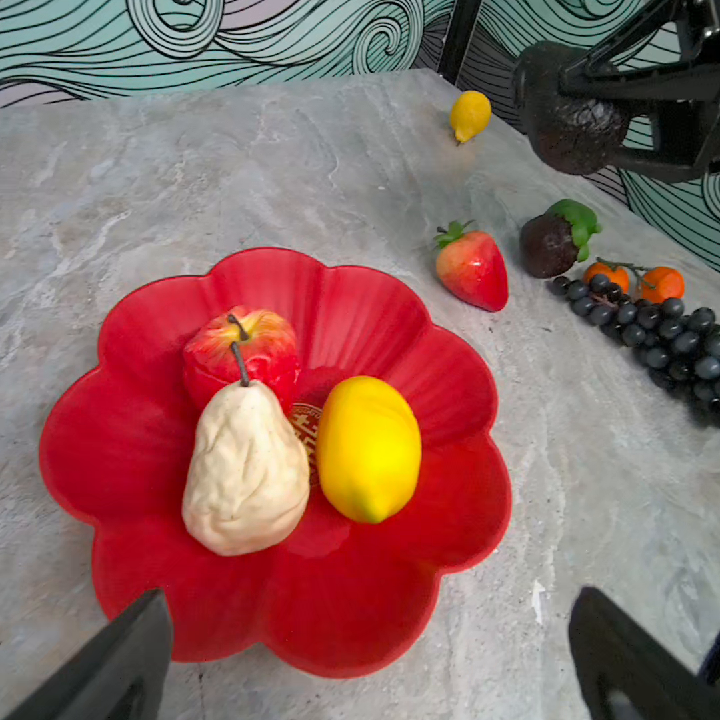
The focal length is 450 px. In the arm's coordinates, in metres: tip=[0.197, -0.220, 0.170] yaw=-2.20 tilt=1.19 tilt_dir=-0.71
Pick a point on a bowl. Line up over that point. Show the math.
Bowl: at (332, 597)
Where the gripper would land: (295, 700)
Offset right in the picture ≈ 0.013 m
Offset up in the picture ≈ 0.039 m
Picture right, in the arm's axes = (cos(yaw), sin(yaw)) = (cos(-2.20), sin(-2.20)) = (-0.589, -0.808)
Picture up, in the arm's axes = (-sin(yaw), cos(yaw)) = (0.808, -0.589)
Move = offset right · picture right + offset up · picture up = 0.013 · (-0.589, -0.808) + 0.039 · (0.808, -0.589) = (0.024, -0.033) m
Target = tip + move = (0.197, -0.220) + (0.024, -0.033) = (0.221, -0.253) m
Length of the move = √(0.024² + (-0.033)²) = 0.041 m
Lined up to begin with (within 0.02 m)? 0.041 ≥ 0.02, so no
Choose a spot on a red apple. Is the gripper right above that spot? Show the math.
Red apple: at (269, 345)
Where the gripper would land: (295, 700)
Offset right in the picture ≈ -0.036 m
Offset up in the picture ≈ 0.148 m
Picture right, in the arm's axes = (cos(yaw), sin(yaw)) = (cos(-2.20), sin(-2.20)) = (-0.589, -0.808)
Picture up, in the arm's axes = (-sin(yaw), cos(yaw)) = (0.808, -0.589)
Move = offset right · picture right + offset up · picture up = -0.036 · (-0.589, -0.808) + 0.148 · (0.808, -0.589) = (0.141, -0.058) m
Target = tip + move = (0.197, -0.220) + (0.141, -0.058) = (0.338, -0.278) m
Length of the move = √(0.141² + (-0.058)²) = 0.152 m
Lined up (within 0.02 m)? 0.152 ≥ 0.02, so no
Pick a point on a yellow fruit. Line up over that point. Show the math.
Yellow fruit: at (367, 436)
Where the gripper would land: (295, 700)
Offset right in the picture ≈ 0.022 m
Offset up in the picture ≈ 0.102 m
Picture right, in the arm's axes = (cos(yaw), sin(yaw)) = (cos(-2.20), sin(-2.20)) = (-0.589, -0.808)
Picture up, in the arm's axes = (-sin(yaw), cos(yaw)) = (0.808, -0.589)
Move = offset right · picture right + offset up · picture up = 0.022 · (-0.589, -0.808) + 0.102 · (0.808, -0.589) = (0.069, -0.078) m
Target = tip + move = (0.197, -0.220) + (0.069, -0.078) = (0.266, -0.298) m
Length of the move = √(0.069² + (-0.078)²) = 0.104 m
Lined up to begin with (within 0.02 m)? 0.104 ≥ 0.02, so no
